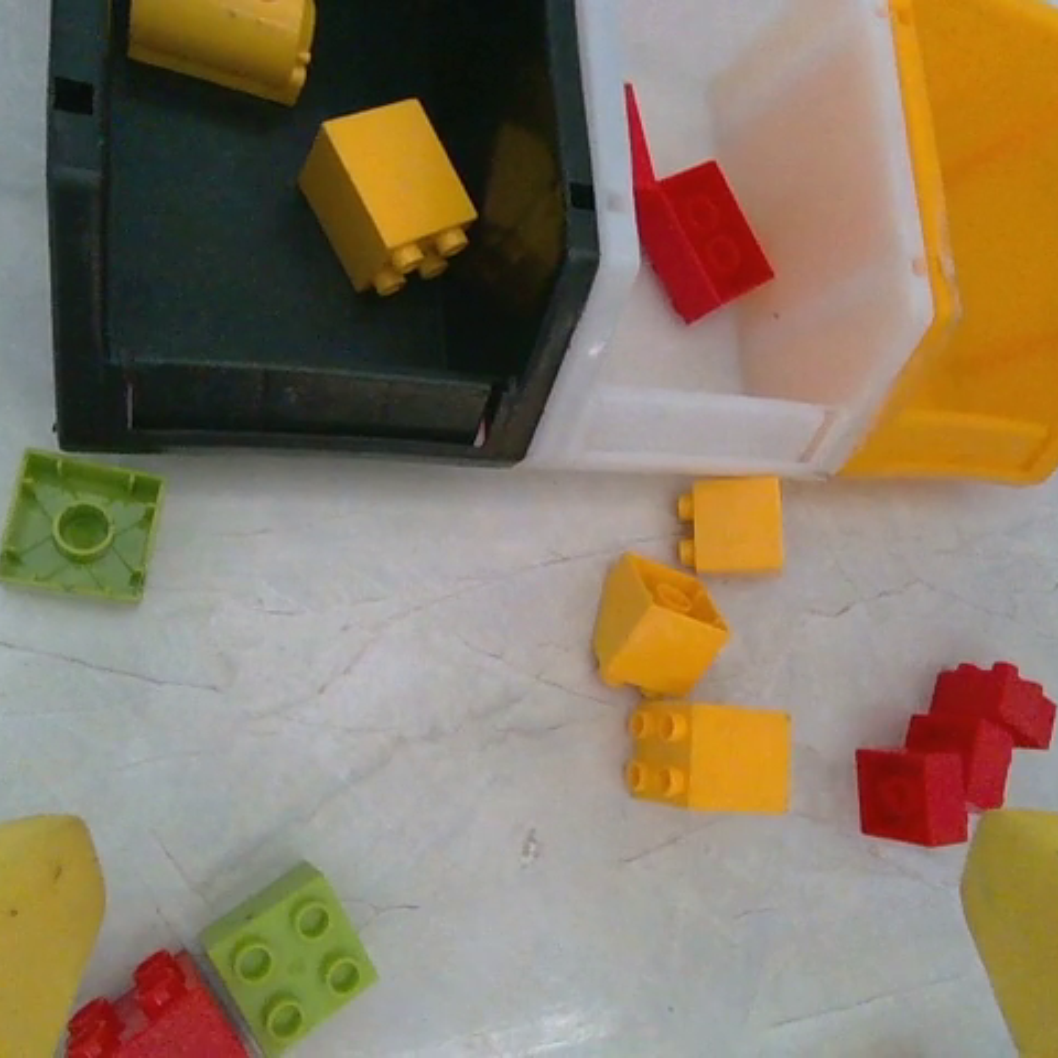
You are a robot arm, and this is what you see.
Pushing a blind up over this picture from the bottom, which disappears first: the yellow-orange lego seen at (382, 186) or the small green brick seen at (287, 957)?
The small green brick
Moving the black container seen at (214, 325) which way, right or left, would make it more off-centre in the picture?
Left
In pixel coordinates with the origin at the top-left and y increasing downward, which has the larger y value: the small green brick seen at (287, 957) or the yellow-orange lego seen at (382, 186)?
The small green brick
